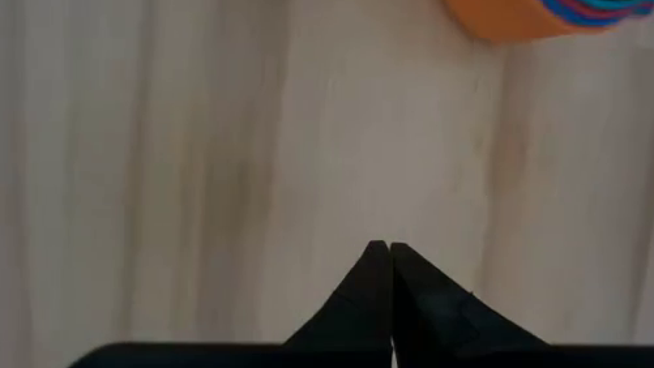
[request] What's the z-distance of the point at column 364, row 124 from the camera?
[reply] approx. 0.184 metres
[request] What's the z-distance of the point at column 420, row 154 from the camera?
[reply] approx. 0.195 metres
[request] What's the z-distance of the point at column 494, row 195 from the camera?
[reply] approx. 0.211 metres
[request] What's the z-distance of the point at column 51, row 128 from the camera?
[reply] approx. 0.147 metres
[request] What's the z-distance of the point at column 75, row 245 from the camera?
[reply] approx. 0.153 metres
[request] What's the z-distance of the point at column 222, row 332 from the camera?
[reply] approx. 0.174 metres
